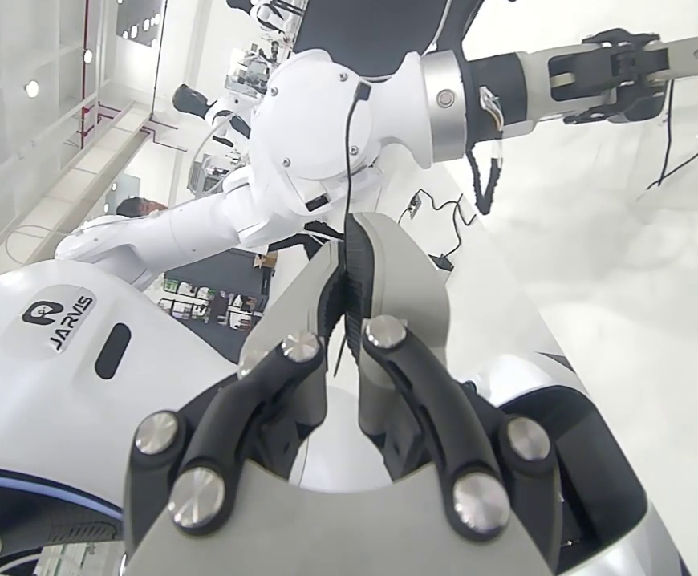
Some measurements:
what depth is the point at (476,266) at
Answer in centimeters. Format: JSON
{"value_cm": 153.1}

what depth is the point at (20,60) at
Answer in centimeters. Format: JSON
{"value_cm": 341.3}

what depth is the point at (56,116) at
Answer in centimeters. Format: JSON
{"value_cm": 425.9}

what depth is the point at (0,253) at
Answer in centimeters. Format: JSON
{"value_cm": 384.7}

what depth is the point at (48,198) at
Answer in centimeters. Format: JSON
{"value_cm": 436.0}

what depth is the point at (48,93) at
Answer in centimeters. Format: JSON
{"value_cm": 398.5}

